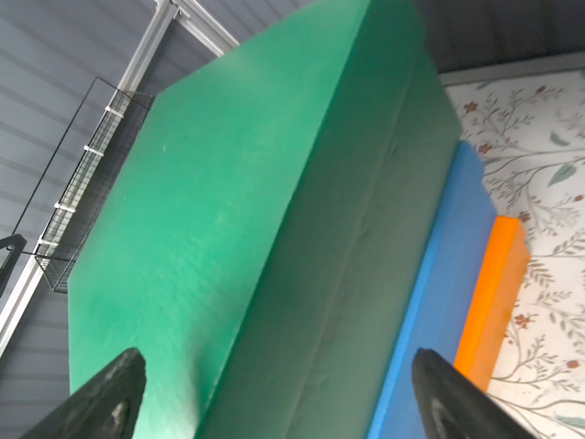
Of the surface at 517,437 and the surface at 160,69, the one nearer the lens is the surface at 517,437.
The distance separating the surface at 517,437 and the surface at 160,69 is roughly 77.1 cm.
Of the surface at 223,33 and the surface at 408,320, the camera is closer to the surface at 408,320.
Looking through the camera, the surface at 522,212 is about 35.6 cm away.
The surface at 54,27 has a depth from the camera of 49.5 cm.
The surface at 280,242 appears at a camera distance of 9.4 cm.
